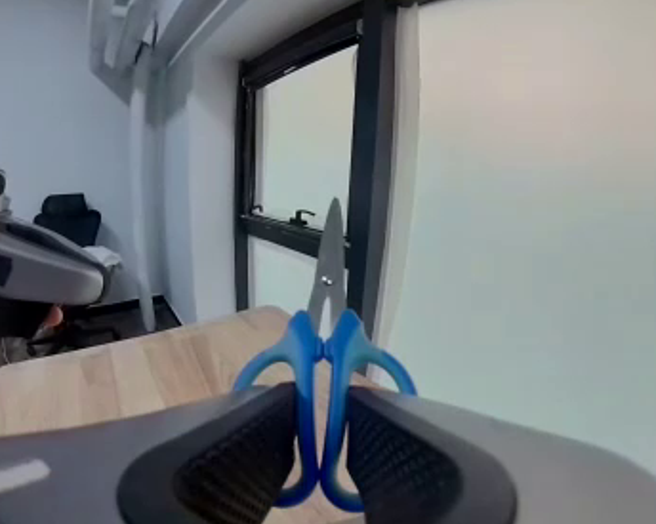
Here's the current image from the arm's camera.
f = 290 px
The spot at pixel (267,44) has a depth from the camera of 113.1 cm.
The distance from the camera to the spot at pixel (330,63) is 96.3 cm.
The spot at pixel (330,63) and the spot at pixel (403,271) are 82.3 cm apart.
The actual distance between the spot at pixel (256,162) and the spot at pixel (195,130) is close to 35.9 cm.
